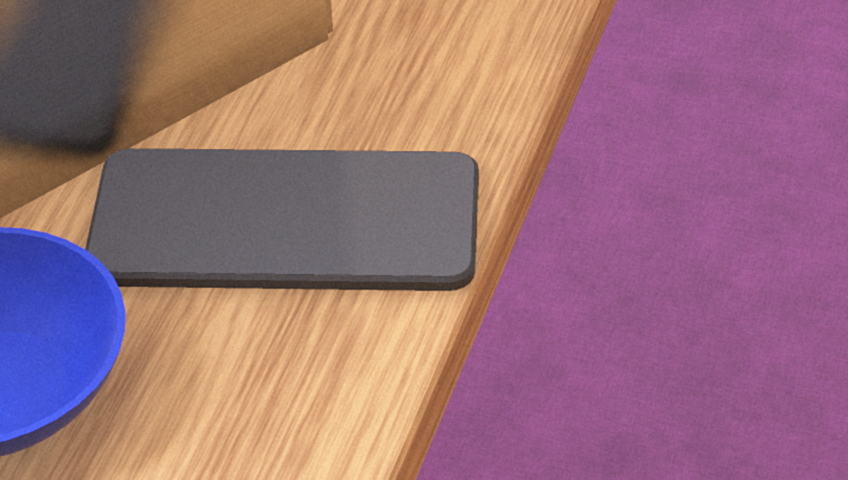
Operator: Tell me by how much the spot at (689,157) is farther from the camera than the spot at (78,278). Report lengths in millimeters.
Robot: 1223
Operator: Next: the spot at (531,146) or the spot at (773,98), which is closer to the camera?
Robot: spot at (531,146)
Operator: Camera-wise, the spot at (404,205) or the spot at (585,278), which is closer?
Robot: spot at (404,205)
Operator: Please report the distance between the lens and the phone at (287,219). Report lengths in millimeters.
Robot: 894
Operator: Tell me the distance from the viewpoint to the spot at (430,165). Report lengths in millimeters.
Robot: 914
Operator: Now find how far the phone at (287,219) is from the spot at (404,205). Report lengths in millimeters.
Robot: 48
